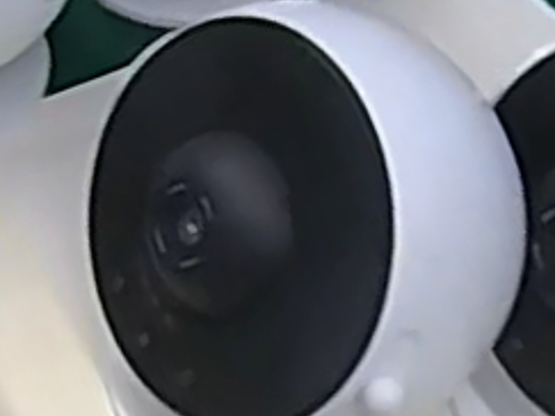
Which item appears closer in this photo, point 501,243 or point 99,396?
point 501,243

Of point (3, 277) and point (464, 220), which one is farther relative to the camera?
point (3, 277)

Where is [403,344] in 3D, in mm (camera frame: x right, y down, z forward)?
(27, 29, 296)

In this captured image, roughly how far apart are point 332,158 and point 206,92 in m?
0.038

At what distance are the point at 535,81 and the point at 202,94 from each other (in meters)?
0.089

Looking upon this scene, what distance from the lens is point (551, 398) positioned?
13.99 inches

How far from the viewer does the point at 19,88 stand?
1.486 feet

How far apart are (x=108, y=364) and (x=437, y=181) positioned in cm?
11.9

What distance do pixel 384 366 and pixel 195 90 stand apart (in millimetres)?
80

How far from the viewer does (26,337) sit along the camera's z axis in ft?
1.288

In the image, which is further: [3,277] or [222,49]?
[3,277]

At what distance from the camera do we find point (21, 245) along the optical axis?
1.354 ft

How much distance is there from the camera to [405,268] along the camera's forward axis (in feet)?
0.960

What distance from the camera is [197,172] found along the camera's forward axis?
0.315 m

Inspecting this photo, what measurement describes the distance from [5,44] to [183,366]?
0.134 m

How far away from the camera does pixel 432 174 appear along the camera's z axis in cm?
29.8

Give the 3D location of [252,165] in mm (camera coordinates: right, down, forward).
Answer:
(-6, -10, 312)

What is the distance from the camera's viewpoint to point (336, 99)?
11.96 inches

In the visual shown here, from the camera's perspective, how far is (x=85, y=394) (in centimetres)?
38.2

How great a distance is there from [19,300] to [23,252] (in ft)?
0.053

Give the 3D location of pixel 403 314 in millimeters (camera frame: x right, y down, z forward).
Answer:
(26, 22, 293)
